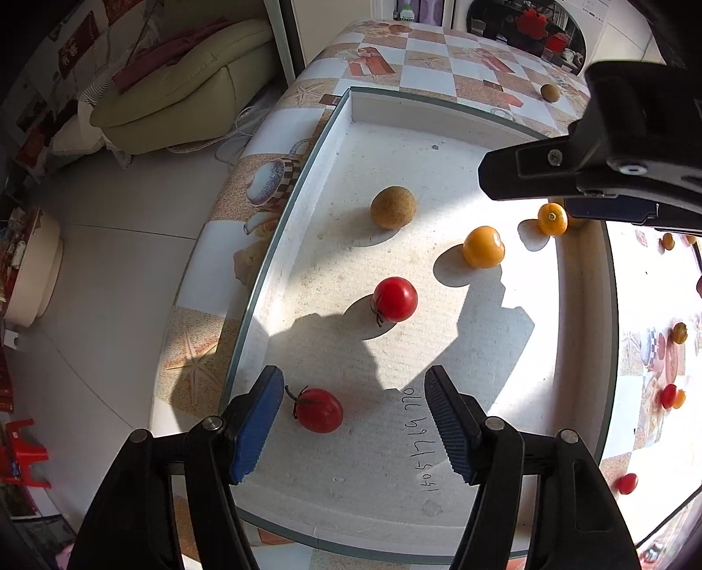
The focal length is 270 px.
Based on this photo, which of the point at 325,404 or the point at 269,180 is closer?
the point at 325,404

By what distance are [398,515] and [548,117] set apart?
0.408 meters

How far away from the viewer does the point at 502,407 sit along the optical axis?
0.129 m

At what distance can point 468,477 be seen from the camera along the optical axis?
62 mm

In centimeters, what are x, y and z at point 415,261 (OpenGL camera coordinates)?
(3.6, 2.2, -15.6)

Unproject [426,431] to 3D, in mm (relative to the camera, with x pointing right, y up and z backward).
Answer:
(39, -71, -129)

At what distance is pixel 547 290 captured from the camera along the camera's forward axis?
0.480 ft

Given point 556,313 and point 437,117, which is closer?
point 556,313

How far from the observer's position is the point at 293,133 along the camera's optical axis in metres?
0.194

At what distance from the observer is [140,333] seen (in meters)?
0.767

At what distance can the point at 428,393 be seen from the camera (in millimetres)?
112

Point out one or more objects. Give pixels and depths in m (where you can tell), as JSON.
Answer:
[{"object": "white tray", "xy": [583, 307], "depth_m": 0.141}, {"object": "tan round fruit", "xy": [392, 207], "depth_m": 0.143}, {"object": "sofa", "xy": [184, 83]}]

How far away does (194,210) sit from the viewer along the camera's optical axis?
889 mm

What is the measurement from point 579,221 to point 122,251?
1425 mm

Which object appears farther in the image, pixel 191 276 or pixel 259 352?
pixel 191 276

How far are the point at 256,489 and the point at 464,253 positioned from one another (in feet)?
0.601

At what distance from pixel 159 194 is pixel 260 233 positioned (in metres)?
1.218

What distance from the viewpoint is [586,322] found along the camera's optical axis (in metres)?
0.136
